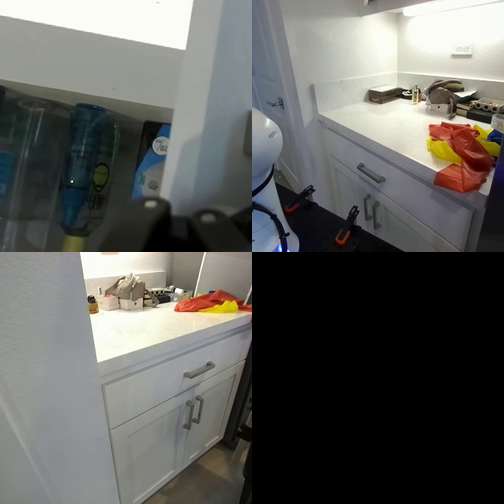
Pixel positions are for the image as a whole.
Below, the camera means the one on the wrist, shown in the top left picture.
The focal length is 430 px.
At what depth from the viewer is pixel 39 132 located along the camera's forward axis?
483mm

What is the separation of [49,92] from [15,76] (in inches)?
1.30

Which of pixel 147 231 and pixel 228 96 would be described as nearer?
pixel 147 231

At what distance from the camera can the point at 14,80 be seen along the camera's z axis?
1.369 ft

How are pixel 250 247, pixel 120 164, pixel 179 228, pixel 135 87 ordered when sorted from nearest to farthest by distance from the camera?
1. pixel 250 247
2. pixel 179 228
3. pixel 135 87
4. pixel 120 164

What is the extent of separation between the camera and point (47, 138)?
0.487 metres

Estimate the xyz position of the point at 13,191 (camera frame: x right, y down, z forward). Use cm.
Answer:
(-11.0, 6.7, 46.6)

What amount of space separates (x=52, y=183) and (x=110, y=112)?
3.89 inches

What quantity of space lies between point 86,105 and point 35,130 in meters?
0.059

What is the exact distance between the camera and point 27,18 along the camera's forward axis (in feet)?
2.510

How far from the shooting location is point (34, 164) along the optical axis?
1.568ft

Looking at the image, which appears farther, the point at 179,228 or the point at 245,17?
the point at 245,17

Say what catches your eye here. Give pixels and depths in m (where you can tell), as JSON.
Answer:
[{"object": "clear bottle", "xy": [11, 238]}, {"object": "blue box", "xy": [151, 168], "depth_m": 0.376}, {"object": "yellow cap", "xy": [73, 250], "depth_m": 0.518}]

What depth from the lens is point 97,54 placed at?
0.409 meters

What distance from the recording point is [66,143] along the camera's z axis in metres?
0.495

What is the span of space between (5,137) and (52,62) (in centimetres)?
10.5

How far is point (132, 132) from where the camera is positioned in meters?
0.614

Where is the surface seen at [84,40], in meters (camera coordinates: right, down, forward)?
(-0.036, -0.078, 0.412)
